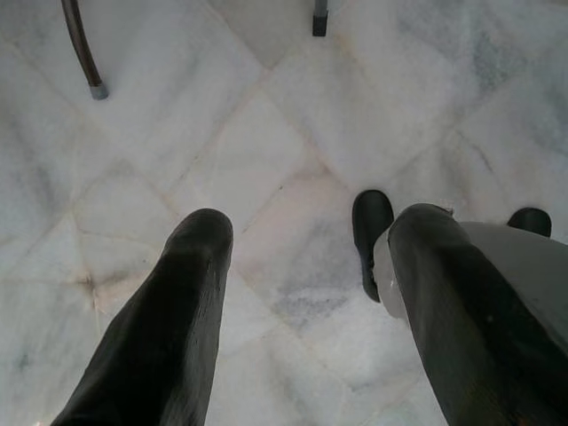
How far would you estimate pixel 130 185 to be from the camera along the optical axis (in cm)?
60.8

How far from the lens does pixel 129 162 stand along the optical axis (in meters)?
0.605

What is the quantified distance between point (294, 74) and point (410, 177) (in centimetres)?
25.6

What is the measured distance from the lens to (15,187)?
2.026ft

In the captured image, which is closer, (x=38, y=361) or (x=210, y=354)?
(x=210, y=354)

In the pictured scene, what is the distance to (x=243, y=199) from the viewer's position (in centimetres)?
60.1

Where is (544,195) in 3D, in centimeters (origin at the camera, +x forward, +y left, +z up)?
(57.9, -42.7, 3.4)

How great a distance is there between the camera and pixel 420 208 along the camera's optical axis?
9.9cm

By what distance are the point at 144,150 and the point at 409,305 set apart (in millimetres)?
591

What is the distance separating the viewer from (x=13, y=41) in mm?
591

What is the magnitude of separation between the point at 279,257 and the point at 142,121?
32.5 centimetres

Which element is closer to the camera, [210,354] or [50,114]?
[210,354]

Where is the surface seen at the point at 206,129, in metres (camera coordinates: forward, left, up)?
(0.594, 0.129, 0.145)

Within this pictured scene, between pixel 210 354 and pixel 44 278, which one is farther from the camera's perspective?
pixel 44 278

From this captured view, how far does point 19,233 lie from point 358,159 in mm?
601

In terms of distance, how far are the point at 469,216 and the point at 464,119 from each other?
0.524ft

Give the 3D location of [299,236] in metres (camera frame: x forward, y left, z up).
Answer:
(0.602, -0.027, -0.035)

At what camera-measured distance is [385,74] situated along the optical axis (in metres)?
0.576

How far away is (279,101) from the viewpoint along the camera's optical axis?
586mm

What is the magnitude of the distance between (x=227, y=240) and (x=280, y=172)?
0.508 metres

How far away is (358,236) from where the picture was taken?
0.589 metres
